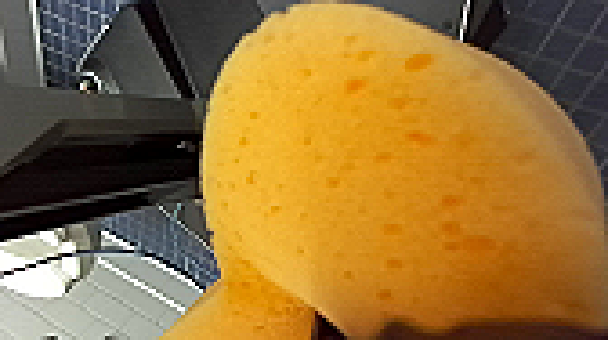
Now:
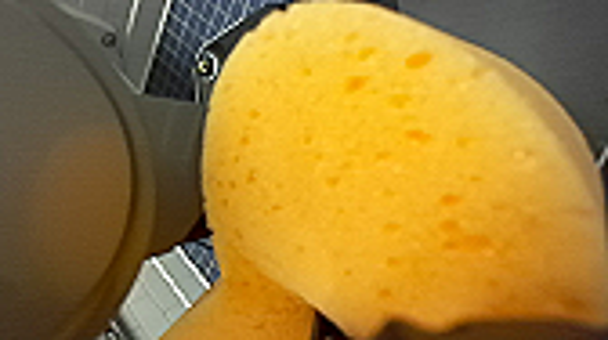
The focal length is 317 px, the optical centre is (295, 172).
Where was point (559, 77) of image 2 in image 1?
[404, 14]
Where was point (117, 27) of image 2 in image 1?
out of view
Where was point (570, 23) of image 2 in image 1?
out of view
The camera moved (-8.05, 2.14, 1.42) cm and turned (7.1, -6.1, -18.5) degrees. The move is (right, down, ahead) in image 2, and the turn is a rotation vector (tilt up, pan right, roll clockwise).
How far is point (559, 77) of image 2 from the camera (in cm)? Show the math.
Same point in image 1: (404, 14)
Lens distortion: small
With the camera's turn undone = (404, 14) rotated by (-7.1, 6.1, 18.5) degrees = (476, 101)
Parallax in x = 476 - 559 = -83 px
Pixels from centre = 476 - 295 = 181 px
Depth = (focal length * move right - pixels from centre * move ahead) / parallax = (317 * (-8.05) - 181 * 1.42) / (-83) = (-2551.85 - 257.02) / (-83) = -2808.87 / (-83) = 33.8 cm
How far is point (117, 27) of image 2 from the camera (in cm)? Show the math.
Same point in image 1: out of view, so can't triangulate
Depth by eye: about 101.2 cm
